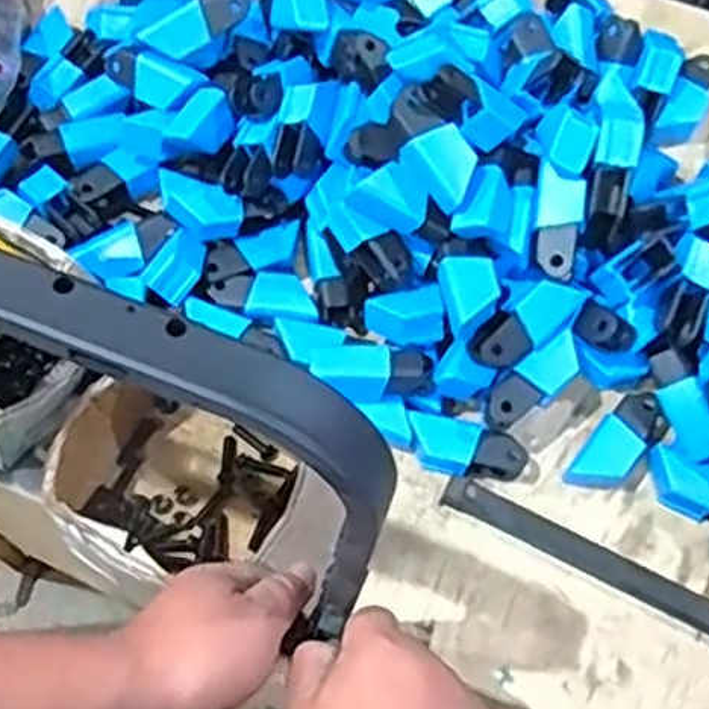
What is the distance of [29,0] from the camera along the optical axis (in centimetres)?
80.8

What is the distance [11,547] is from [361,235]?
827 mm

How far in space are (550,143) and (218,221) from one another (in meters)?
0.238

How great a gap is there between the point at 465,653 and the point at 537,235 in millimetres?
283

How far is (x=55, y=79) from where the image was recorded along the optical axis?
0.772 m

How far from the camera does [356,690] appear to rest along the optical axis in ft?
1.513

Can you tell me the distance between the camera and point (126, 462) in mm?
681

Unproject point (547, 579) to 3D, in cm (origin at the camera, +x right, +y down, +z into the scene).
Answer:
(12.8, 15.0, 67.5)

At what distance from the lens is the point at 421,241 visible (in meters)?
0.707

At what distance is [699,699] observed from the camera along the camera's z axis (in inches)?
25.72

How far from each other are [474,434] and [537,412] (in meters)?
0.062

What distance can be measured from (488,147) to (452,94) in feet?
0.142

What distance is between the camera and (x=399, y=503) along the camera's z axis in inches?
27.33

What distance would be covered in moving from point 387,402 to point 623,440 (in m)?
0.163

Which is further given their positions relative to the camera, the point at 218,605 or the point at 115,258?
the point at 115,258

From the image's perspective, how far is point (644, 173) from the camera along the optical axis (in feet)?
2.358

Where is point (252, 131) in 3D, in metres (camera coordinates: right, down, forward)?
(-0.075, -0.163, 0.717)

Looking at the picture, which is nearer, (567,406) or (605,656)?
(605,656)

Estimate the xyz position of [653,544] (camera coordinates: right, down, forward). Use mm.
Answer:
(202, 130, 696)

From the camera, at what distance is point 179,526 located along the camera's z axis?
2.186 feet

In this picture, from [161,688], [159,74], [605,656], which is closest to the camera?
[161,688]

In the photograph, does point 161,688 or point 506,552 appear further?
point 506,552

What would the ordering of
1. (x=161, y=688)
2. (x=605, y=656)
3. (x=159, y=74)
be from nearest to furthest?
(x=161, y=688)
(x=605, y=656)
(x=159, y=74)
